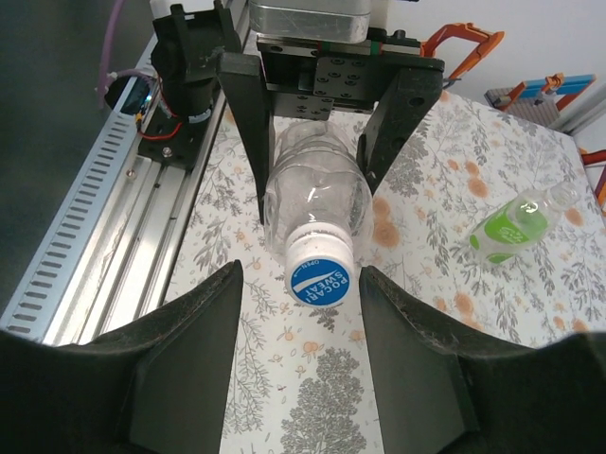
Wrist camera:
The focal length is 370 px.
Q: If a point cloud filter discards everything beyond a cutoff distance, which of the bottle at (521, 224) or the cap at (320, 270) could survive while the other is cut?
A: the cap
Q: Which would use up less space in a suitcase: the cap at (320, 270) or the bottle at (521, 224)?
A: the cap
Q: If the rule is 'grab the cap at (320, 270) unless it is closer to the camera than the bottle at (521, 224)', should the cap at (320, 270) be grabbed?
A: no
Q: If the cap at (320, 270) were turned to face away from the bottle at (521, 224), which way would it face in the image, right or left?
A: left
Q: Would the claim that the cap at (320, 270) is larger than the bottle at (521, 224) be incorrect for the real objects?
A: yes
Q: Which side of the bottle at (521, 224) would you tap to send it toward the middle of the picture, left or right?
A: right
